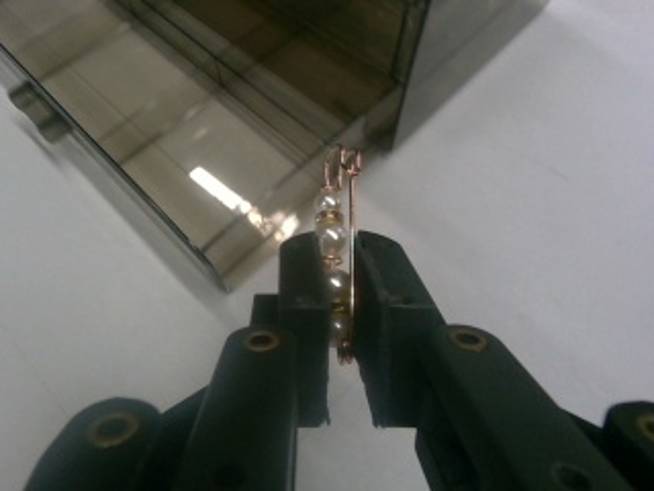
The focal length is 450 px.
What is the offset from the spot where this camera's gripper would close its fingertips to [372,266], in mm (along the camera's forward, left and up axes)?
(-25, -8, 2)

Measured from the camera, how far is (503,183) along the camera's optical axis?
191 millimetres

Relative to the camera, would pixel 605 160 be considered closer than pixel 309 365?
No

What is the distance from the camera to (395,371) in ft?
0.249

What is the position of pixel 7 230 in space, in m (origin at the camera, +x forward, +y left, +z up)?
(0.174, 0.132, 0.006)

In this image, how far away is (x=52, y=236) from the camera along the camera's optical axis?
174 mm

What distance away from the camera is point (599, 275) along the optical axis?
17.6 centimetres

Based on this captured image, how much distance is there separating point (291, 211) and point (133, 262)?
0.214 ft

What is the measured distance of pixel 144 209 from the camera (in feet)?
0.591

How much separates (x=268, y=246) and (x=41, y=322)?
0.294 feet

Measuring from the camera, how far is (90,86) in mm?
208

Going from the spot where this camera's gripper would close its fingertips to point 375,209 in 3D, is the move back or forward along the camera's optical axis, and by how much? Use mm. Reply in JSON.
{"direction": "forward", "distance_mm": 71}

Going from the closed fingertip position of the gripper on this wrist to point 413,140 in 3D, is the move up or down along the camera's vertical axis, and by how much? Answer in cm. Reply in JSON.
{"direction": "up", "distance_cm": 5.3}

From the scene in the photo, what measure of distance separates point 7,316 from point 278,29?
0.583 feet

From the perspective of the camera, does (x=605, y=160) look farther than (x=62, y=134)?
Yes

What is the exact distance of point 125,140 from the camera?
7.66 inches

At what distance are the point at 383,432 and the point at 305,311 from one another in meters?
0.089

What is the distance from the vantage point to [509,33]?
21.6 centimetres

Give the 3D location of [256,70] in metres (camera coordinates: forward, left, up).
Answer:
(0.214, 0.035, 0.085)

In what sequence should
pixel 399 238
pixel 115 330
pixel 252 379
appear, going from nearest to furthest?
1. pixel 252 379
2. pixel 115 330
3. pixel 399 238

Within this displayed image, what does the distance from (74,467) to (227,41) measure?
21.6 centimetres

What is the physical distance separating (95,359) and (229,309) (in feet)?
0.167

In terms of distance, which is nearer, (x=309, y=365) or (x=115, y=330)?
(x=309, y=365)

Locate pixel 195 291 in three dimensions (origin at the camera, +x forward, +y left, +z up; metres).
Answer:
(0.166, 0.050, -0.017)

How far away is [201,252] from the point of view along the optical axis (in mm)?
142

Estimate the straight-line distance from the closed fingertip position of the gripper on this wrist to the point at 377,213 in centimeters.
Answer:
7.5

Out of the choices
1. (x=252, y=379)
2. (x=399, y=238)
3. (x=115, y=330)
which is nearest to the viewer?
(x=252, y=379)
